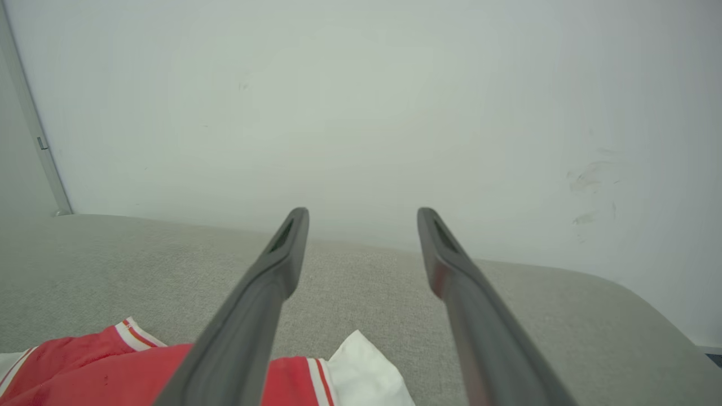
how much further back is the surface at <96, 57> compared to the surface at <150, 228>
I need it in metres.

Around 0.137 metres deeper.

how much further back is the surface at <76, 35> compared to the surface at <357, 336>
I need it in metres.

Around 0.361 metres deeper.

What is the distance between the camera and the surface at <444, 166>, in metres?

About 0.574 metres from the camera.

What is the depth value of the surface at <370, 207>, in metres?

Depth: 0.633 metres.

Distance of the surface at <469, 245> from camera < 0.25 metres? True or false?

False.

